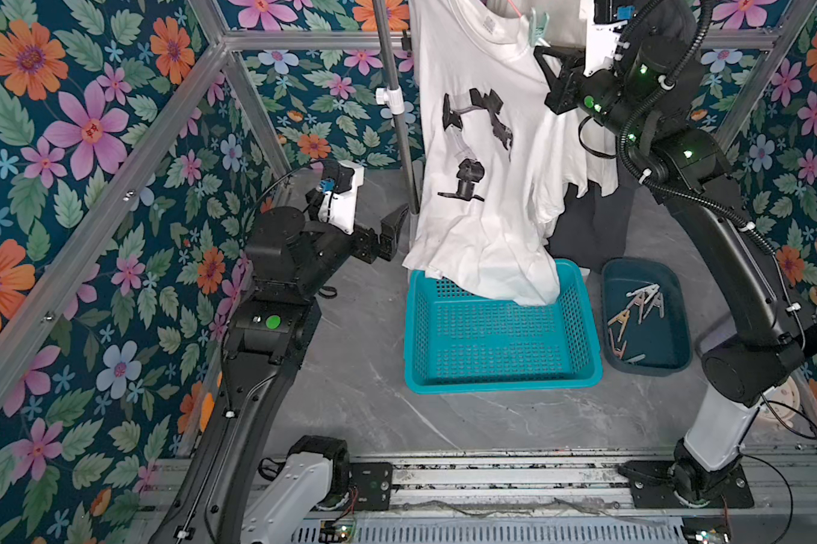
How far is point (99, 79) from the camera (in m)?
0.666
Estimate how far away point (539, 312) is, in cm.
96.0
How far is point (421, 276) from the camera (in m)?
0.903
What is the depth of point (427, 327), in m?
0.912
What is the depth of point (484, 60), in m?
0.703
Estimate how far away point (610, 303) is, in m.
0.969
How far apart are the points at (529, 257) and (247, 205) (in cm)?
71.1
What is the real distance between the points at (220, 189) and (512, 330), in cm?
72.2
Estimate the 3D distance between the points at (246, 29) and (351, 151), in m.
0.380
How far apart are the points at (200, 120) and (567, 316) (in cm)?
86.1
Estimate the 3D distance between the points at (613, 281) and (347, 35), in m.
0.784
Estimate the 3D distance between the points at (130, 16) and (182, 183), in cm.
29.7
